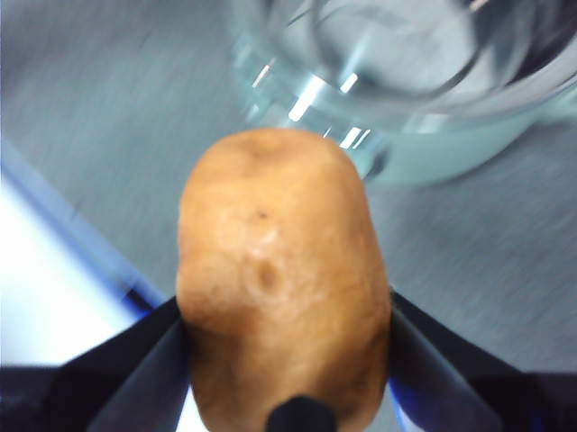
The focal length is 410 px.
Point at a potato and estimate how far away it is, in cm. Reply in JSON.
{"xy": [283, 299], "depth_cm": 8.4}
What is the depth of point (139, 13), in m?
0.38
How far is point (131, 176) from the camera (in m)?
0.35
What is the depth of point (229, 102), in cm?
35.9
